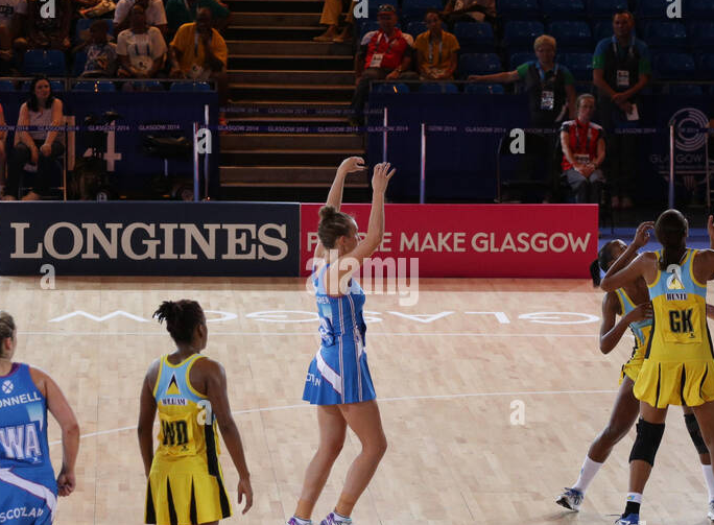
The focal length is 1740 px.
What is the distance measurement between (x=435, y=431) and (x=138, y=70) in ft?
32.8

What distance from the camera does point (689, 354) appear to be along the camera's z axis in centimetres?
920

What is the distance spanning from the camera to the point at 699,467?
10977 millimetres

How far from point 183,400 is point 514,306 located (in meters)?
9.16

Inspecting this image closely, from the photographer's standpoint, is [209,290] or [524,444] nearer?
[524,444]

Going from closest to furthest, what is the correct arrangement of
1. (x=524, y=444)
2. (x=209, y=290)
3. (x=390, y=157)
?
(x=524, y=444) < (x=209, y=290) < (x=390, y=157)

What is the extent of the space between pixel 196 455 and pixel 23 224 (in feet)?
33.6

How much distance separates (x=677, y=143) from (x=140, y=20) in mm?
6568

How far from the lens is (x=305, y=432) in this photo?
38.6 feet

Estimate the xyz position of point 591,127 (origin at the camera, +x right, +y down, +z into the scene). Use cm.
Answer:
(261, -150, 1947)

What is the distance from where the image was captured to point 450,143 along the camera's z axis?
20.6 metres

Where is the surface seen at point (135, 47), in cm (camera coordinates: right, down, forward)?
(-263, -254, 2071)

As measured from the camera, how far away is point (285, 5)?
23.9 m

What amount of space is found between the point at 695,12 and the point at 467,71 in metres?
3.22

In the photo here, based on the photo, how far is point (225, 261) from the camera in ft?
57.1

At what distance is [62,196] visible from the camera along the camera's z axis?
2019 cm

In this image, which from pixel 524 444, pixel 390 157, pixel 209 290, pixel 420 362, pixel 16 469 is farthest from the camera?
pixel 390 157

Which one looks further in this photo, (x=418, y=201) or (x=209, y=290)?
(x=418, y=201)

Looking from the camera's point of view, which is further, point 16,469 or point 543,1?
point 543,1

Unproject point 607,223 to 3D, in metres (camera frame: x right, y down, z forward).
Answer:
(2.86, -0.44, 19.90)

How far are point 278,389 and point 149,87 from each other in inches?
337

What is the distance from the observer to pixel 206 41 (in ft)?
68.8

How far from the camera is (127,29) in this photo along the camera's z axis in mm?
20843
